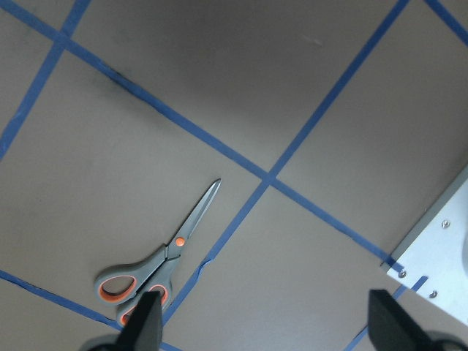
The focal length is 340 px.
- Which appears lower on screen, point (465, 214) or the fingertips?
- The fingertips are lower in the image.
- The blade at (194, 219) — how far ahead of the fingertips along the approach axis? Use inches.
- Approx. 8.1 inches.
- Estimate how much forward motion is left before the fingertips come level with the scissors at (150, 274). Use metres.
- Approx. 0.202 metres.
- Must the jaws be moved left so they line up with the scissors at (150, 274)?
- Yes.
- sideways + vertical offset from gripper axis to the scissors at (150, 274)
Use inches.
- You'd move 4.2 inches to the left and 2.8 inches down.
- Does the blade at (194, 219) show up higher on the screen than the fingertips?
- Yes.
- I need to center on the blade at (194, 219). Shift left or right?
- The blade at (194, 219)? left.
